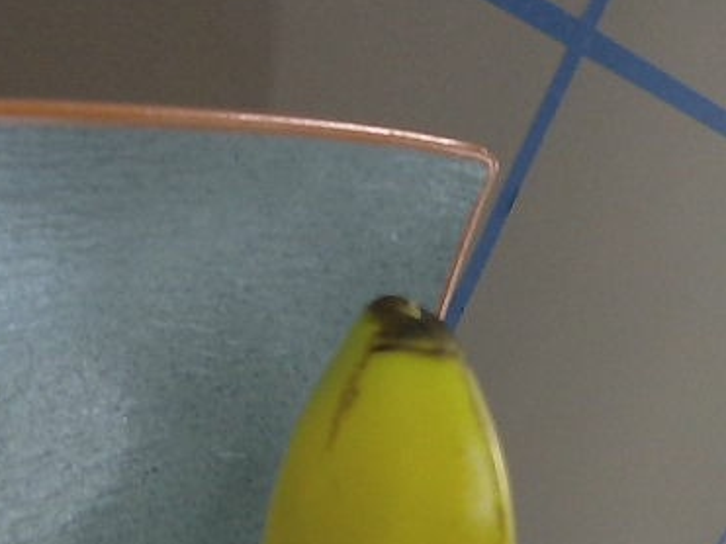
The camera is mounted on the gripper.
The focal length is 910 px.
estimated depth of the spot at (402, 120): 0.307 meters
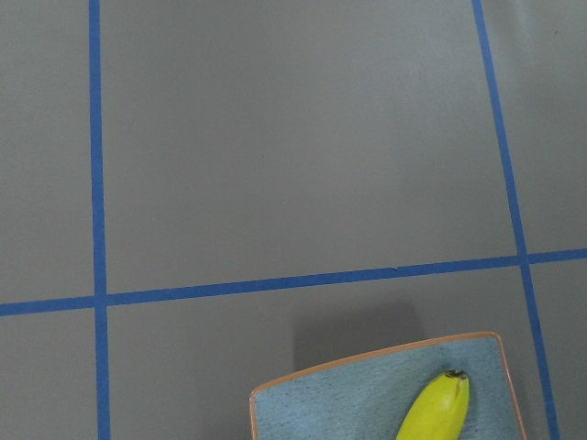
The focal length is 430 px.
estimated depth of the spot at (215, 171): 0.405 meters
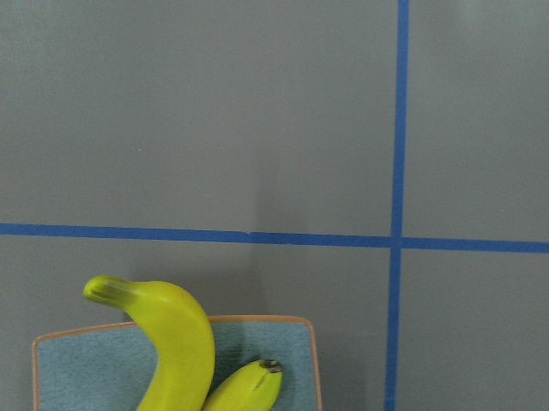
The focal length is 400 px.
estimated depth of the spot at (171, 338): 0.260 meters
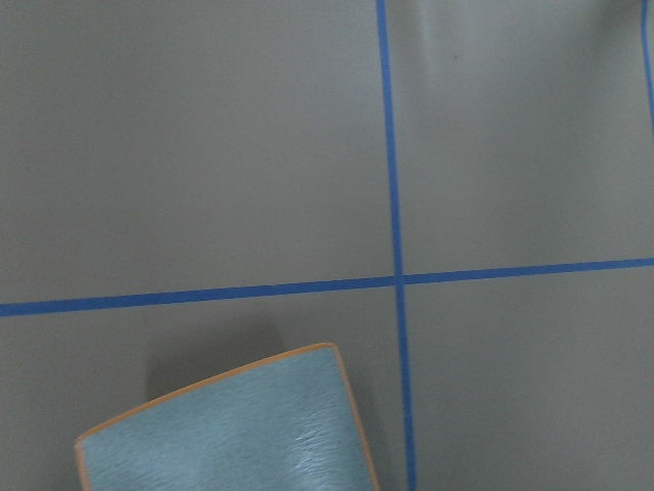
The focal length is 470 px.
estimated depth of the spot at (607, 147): 0.610 meters
